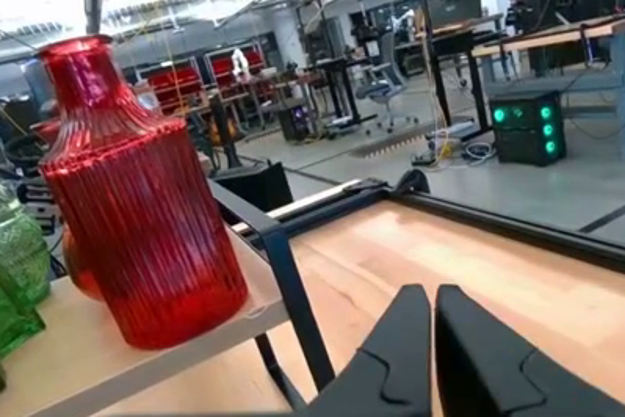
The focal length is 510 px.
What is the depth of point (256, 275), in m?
0.260
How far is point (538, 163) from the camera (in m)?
3.509
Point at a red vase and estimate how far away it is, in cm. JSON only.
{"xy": [133, 206], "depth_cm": 19.7}
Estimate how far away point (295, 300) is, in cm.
23.5
